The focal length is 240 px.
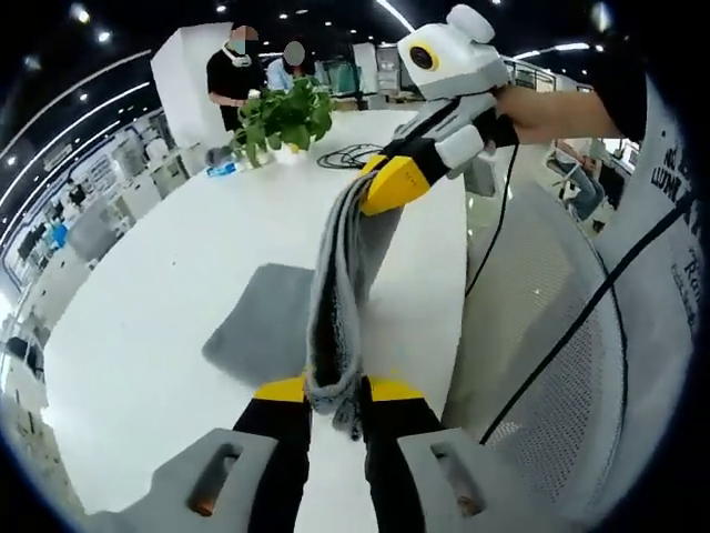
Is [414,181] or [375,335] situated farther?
[375,335]

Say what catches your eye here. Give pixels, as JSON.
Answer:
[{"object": "grey towel", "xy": [338, 300]}, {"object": "mesh chair", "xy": [555, 333]}, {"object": "white table", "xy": [144, 333]}]

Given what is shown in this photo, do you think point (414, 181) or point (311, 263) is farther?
point (311, 263)

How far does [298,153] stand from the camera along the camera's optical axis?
72.9 centimetres

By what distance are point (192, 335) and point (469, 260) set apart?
479 mm

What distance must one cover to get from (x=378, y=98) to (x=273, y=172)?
292.2 cm

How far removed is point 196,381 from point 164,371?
7.7 cm

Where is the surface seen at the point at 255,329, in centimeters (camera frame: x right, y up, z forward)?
(-12.3, -7.9, 29.3)

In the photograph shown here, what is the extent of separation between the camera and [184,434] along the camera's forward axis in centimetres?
19.3

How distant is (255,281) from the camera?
0.352 m

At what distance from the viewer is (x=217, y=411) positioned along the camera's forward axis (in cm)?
22.3

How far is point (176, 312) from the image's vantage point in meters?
0.341

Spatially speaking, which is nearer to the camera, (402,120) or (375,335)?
(375,335)

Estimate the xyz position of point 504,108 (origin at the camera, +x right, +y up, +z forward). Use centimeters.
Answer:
(13.0, 13.5, 12.6)

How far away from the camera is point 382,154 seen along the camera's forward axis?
0.560ft

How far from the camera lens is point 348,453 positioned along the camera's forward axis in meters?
0.188

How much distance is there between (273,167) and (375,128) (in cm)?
59.2

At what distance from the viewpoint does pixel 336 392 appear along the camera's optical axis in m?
0.093
